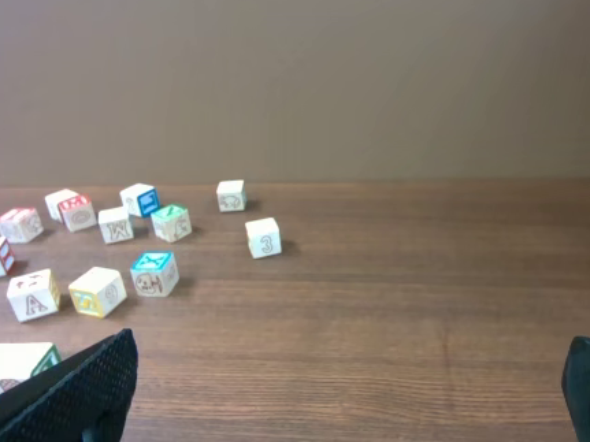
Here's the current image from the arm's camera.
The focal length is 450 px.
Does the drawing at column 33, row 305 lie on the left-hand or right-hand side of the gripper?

Left.

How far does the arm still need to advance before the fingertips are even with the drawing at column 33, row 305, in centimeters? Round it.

Approx. 23 centimeters.

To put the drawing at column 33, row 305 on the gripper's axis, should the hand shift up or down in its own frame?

Down.

